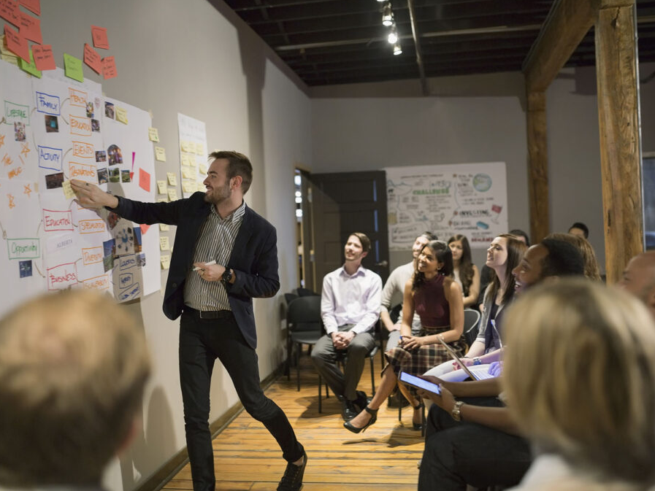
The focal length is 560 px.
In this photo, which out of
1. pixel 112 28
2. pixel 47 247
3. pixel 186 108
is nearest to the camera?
pixel 47 247

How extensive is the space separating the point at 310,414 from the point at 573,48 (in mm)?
3985

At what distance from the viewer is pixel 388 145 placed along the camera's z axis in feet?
24.2

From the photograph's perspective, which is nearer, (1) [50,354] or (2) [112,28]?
(1) [50,354]

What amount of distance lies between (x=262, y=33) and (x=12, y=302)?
13.1ft

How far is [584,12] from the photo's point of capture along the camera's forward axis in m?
4.13

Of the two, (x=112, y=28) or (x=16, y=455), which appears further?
(x=112, y=28)

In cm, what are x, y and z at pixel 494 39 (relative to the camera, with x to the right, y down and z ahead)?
(179, -220, 599)

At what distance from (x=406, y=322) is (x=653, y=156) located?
4905 millimetres

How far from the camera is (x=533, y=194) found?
7000 mm

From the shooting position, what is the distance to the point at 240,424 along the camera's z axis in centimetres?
405

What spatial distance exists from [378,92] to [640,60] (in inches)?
126

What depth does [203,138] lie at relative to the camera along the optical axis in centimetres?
384

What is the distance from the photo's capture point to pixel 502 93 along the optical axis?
717 centimetres

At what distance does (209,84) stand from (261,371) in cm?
245

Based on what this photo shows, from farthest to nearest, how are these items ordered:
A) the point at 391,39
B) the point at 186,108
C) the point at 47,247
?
the point at 391,39 → the point at 186,108 → the point at 47,247

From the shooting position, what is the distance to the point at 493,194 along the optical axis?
23.5 ft

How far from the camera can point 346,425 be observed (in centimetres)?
367

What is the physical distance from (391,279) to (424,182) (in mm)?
2646

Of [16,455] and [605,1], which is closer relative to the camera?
[16,455]

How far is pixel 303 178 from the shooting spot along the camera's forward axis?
7.12 m

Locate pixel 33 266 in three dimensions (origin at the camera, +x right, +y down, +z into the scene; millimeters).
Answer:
(-1119, 81, 2138)

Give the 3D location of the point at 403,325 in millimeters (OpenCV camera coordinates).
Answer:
(528, 558, 3890)
